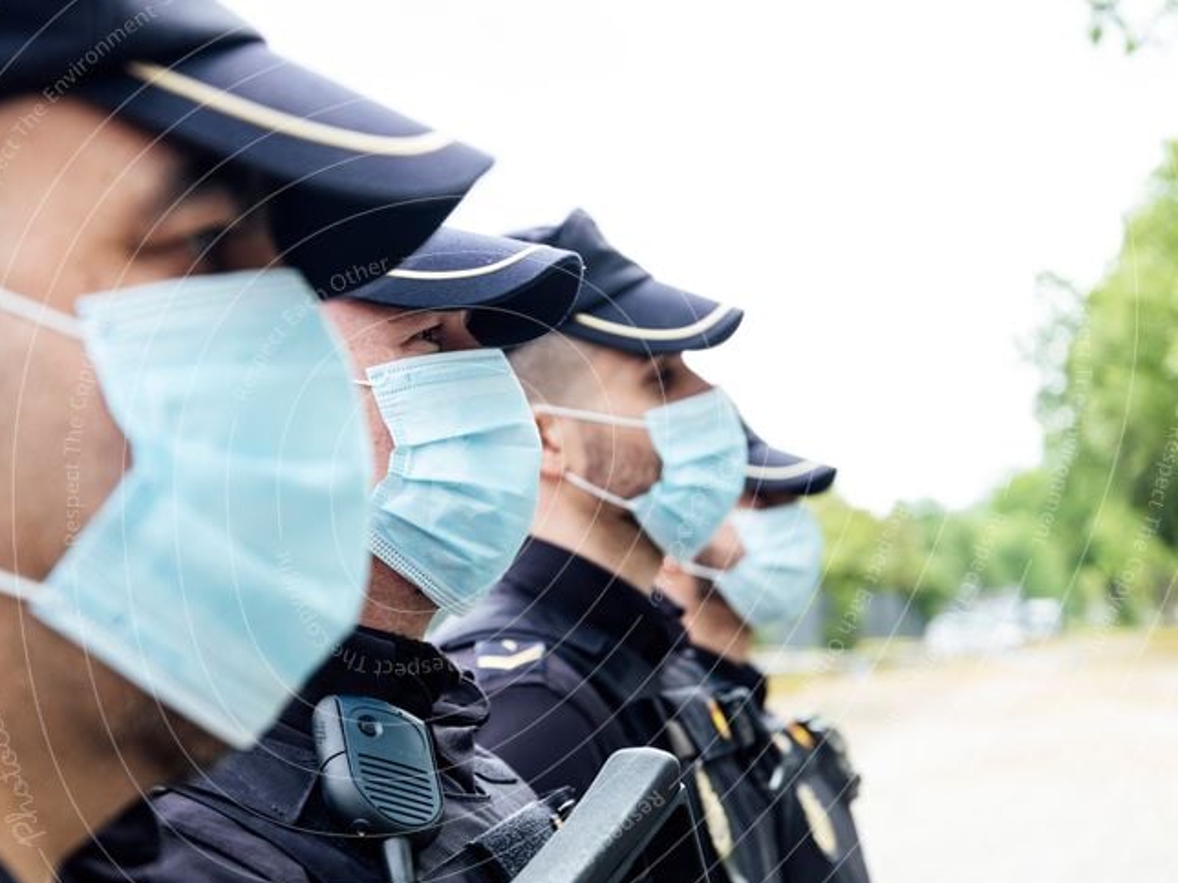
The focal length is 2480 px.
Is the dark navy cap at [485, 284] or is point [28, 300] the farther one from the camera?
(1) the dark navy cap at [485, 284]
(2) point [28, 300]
(1)

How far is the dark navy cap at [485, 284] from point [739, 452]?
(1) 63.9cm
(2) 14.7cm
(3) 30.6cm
(3)

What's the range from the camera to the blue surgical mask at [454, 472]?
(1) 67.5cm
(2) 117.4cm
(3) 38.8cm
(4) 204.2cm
(2)

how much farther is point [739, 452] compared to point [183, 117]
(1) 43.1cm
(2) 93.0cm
(1)

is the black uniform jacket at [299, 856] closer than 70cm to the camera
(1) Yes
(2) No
(2)

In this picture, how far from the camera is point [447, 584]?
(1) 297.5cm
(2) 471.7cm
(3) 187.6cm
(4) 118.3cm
(4)

